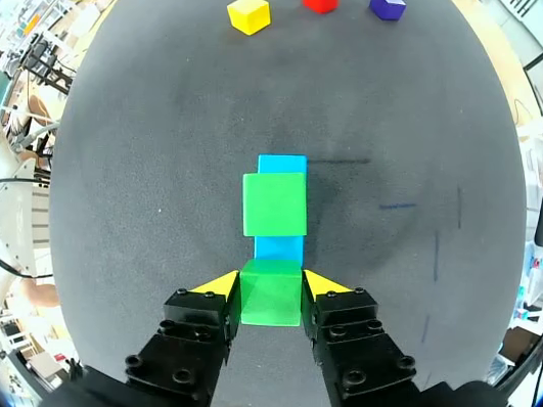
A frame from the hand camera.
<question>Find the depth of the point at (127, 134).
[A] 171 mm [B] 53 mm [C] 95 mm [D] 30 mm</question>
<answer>A</answer>
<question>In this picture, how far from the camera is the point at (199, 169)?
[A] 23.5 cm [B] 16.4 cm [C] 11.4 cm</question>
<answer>B</answer>
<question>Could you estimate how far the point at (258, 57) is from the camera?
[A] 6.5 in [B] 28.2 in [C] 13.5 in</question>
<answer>A</answer>
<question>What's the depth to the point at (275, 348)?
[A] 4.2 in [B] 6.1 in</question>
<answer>B</answer>
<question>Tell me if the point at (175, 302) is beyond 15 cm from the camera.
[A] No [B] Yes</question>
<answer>A</answer>
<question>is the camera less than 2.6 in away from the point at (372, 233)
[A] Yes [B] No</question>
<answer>B</answer>
